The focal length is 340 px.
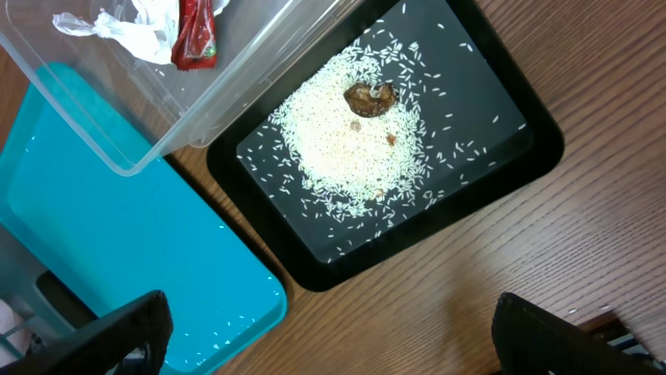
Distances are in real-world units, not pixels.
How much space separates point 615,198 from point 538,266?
0.086 m

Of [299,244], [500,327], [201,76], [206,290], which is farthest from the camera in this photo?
[206,290]

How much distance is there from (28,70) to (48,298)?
0.385 meters

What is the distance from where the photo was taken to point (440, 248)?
33.9cm

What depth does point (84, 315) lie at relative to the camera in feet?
1.673

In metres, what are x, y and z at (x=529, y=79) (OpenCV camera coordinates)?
(0.160, -0.086, 0.269)

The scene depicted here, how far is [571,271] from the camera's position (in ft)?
1.020

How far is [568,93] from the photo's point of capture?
265mm

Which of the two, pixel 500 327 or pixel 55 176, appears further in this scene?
pixel 55 176

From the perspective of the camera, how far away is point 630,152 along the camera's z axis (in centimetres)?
26.7

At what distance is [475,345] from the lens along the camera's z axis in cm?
36.5

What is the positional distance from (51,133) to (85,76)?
115 millimetres

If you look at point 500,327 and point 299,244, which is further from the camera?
point 299,244

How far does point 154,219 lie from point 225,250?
0.104 metres

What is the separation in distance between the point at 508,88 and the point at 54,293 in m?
0.652

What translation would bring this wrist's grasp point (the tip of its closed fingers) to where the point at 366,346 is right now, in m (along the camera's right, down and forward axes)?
(0.045, 0.158, 0.311)

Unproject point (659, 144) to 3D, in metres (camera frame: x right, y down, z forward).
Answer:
(0.256, -0.033, 0.260)

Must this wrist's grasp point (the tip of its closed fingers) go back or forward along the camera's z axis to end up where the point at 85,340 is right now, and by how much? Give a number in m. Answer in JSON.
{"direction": "back", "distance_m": 0.030}

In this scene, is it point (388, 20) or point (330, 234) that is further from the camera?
point (330, 234)

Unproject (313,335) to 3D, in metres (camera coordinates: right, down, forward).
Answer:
(-0.021, 0.188, 0.424)

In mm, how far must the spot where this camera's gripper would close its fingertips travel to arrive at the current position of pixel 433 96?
246

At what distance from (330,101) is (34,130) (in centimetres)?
40.5

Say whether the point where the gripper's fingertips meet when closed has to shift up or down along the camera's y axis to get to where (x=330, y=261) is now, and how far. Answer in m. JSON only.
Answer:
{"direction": "down", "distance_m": 0.050}

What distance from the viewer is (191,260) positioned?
1.429 ft

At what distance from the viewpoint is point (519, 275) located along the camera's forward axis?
32.6 centimetres

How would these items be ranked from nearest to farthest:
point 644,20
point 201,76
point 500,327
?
point 500,327 < point 644,20 < point 201,76

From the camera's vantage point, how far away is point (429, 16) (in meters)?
0.275
